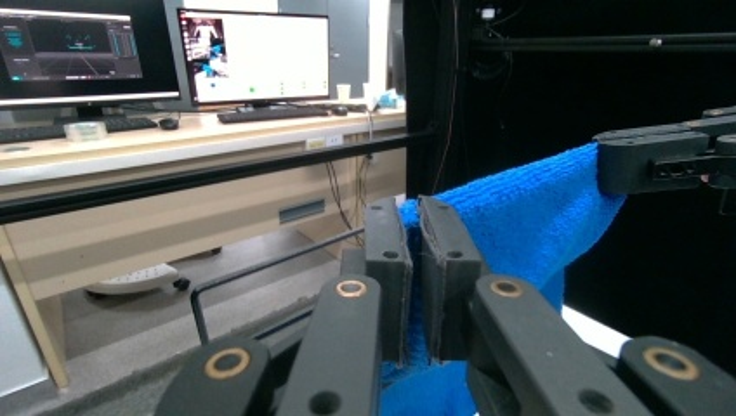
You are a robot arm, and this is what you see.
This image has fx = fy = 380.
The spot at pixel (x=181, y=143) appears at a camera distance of 119.1 centimetres.
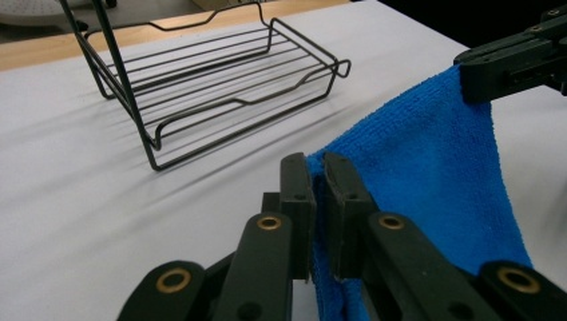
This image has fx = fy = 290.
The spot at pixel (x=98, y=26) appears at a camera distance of 150.0 centimetres.
